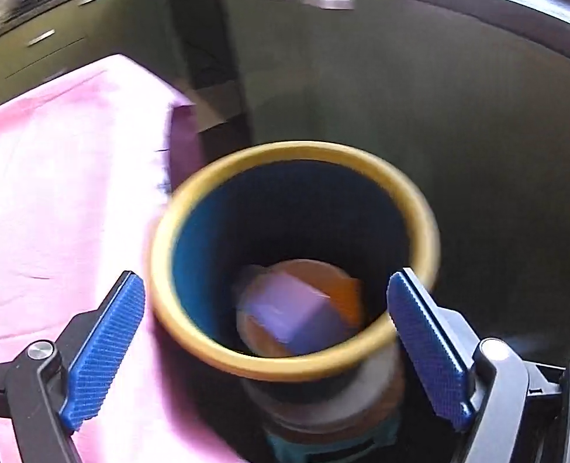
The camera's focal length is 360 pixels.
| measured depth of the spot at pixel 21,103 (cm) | 41 |
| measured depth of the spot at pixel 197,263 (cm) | 35 |
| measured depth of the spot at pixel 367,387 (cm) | 44 |
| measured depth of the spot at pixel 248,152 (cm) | 35 |
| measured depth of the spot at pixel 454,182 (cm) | 53 |
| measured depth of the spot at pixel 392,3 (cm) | 43 |
